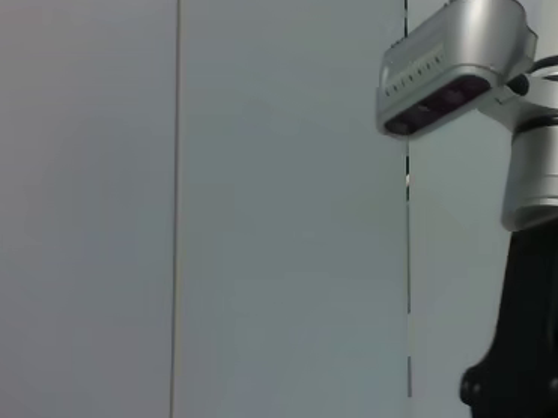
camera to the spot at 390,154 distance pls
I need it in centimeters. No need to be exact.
104 centimeters
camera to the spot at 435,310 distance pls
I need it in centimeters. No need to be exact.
101 centimeters
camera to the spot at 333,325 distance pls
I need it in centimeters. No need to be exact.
91 centimeters
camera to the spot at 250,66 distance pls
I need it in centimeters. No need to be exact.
82 centimeters
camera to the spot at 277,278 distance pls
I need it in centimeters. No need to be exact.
83 centimeters
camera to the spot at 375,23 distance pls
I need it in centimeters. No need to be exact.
103 centimeters
